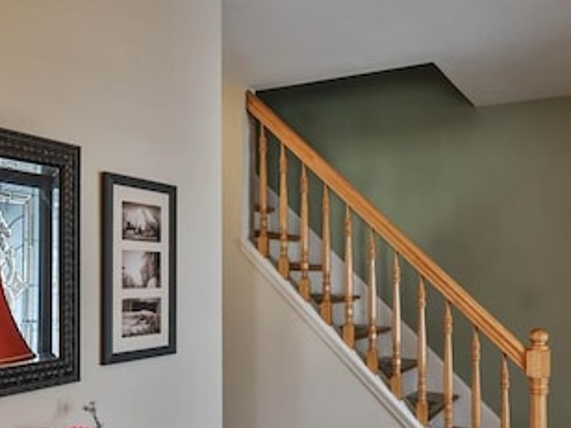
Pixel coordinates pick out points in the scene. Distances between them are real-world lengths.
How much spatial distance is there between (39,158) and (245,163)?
1.85 m

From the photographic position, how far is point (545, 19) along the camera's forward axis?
8.41 ft

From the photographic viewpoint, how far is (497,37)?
9.11ft

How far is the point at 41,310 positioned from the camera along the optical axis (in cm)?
166

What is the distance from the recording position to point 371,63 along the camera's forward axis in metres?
3.16

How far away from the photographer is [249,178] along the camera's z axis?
11.5ft

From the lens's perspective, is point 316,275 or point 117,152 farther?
point 316,275

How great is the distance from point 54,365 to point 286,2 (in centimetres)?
163

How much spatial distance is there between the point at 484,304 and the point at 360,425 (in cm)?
130

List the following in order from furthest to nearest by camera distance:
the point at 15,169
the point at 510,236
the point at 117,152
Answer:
1. the point at 510,236
2. the point at 117,152
3. the point at 15,169

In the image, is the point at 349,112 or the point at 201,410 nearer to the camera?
the point at 201,410

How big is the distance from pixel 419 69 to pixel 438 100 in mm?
247

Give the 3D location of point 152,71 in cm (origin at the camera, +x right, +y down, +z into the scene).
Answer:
(-43, -46, 211)

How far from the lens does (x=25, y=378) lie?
159 cm

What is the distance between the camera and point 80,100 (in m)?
1.84

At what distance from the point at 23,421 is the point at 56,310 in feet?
0.99

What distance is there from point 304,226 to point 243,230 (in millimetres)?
343

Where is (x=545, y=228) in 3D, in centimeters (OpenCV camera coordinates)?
(162, 9, 364)

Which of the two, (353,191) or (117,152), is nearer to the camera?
(117,152)

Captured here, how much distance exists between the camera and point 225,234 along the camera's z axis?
3.44m

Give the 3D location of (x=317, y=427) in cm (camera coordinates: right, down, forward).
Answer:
(17, 112, 306)

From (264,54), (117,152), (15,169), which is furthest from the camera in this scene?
(264,54)

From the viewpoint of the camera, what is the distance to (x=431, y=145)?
3993mm
